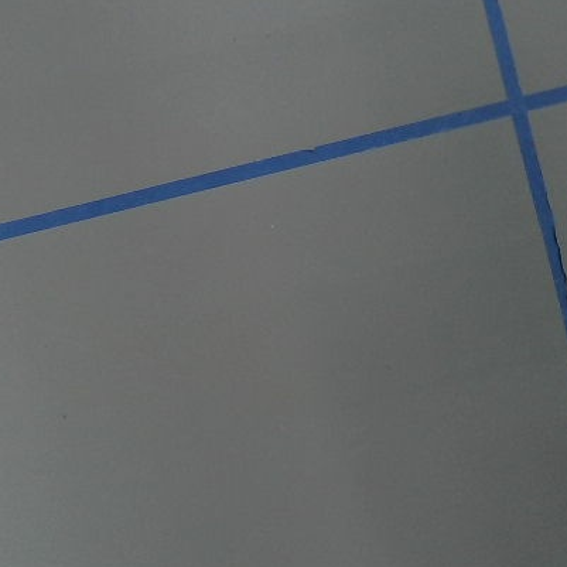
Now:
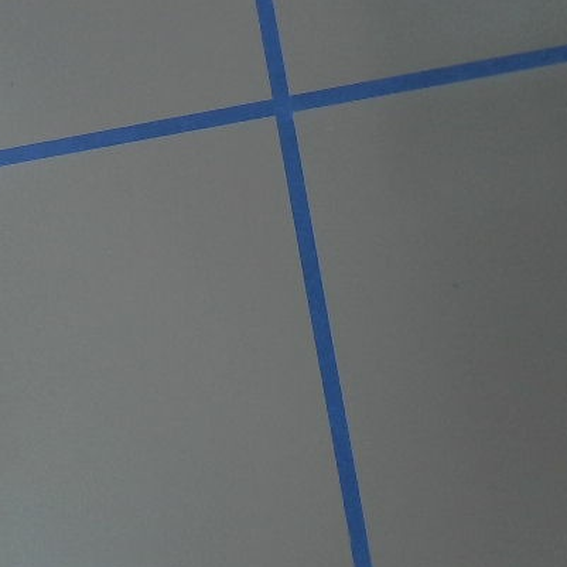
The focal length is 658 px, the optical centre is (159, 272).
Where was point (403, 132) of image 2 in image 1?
[10, 275]
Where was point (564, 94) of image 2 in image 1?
[153, 232]
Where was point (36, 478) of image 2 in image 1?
out of view
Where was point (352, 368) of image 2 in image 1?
out of view
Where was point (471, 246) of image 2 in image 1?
[79, 378]
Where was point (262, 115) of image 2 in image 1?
out of view
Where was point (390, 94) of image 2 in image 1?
out of view
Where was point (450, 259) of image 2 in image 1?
[60, 391]
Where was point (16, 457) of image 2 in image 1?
out of view
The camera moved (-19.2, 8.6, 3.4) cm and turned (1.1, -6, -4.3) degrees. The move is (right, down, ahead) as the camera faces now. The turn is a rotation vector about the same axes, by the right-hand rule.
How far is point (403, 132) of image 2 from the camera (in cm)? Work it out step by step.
Same point in image 1: (10, 275)
Lens distortion: small
Corrected for the turn = (10, 275) rotated by (-1.1, 6, 4.3) degrees = (81, 279)
Disparity in x = 81 - 403 = -322 px
Pixels from centre = 81 - 159 = -78 px
Depth = (focal length * move right - pixels from centre * move ahead) / disparity = (658 * (-19.2) - (-78) * 3.4) / (-322) = (-12633.6 - (-265.2)) / (-322) = -12368.4 / (-322) = 38.4 cm
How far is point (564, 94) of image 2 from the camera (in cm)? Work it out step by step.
Same point in image 1: (153, 232)
Lens distortion: small
Corrected for the turn = (153, 232) rotated by (-1.1, 6, 4.3) degrees = (225, 247)
Disparity in x = 225 - 564 = -339 px
Pixels from centre = 225 - 159 = 66 px
Depth = (focal length * move right - pixels from centre * move ahead) / disparity = (658 * (-19.2) - 66 * 3.4) / (-339) = (-12633.6 - 224.4) / (-339) = -12858 / (-339) = 37.9 cm
